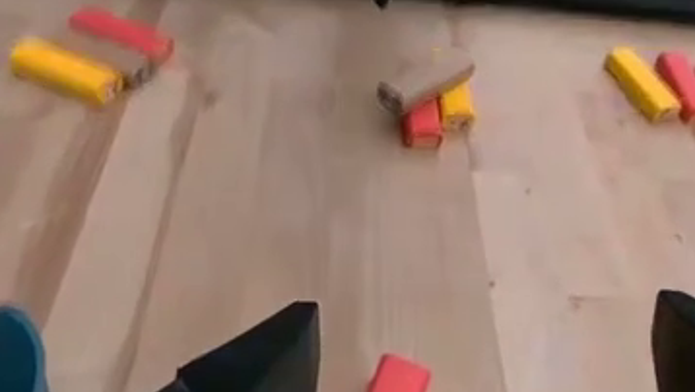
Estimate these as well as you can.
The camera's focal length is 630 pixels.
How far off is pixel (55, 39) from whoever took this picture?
about 48.1 cm
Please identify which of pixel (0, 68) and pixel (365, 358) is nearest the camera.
pixel (365, 358)
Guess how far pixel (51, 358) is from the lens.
about 31.1 cm
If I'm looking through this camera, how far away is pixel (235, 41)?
about 49.6 cm
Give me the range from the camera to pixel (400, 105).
about 42.5 cm
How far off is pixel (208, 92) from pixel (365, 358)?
about 23.1 cm
